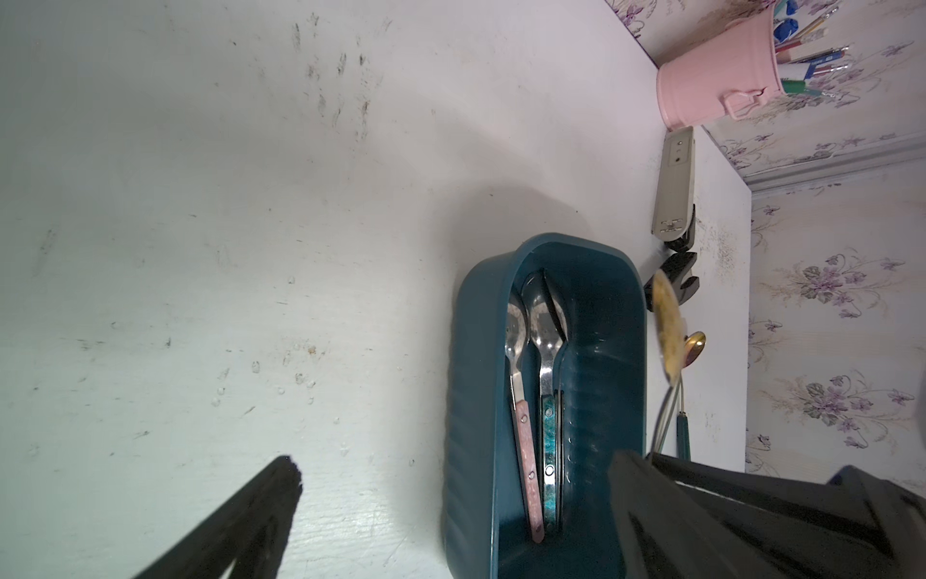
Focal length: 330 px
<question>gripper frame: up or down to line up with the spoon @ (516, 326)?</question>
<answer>down</answer>
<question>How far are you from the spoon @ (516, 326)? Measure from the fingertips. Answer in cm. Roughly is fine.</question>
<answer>16 centimetres</answer>
